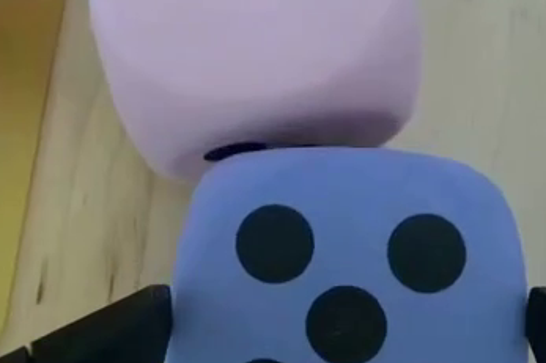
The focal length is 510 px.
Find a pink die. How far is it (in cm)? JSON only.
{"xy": [247, 29], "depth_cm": 11.7}
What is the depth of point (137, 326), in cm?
8.9
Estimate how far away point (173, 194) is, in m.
0.20
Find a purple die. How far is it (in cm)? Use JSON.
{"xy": [348, 329], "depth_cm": 10.7}
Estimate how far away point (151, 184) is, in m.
0.20
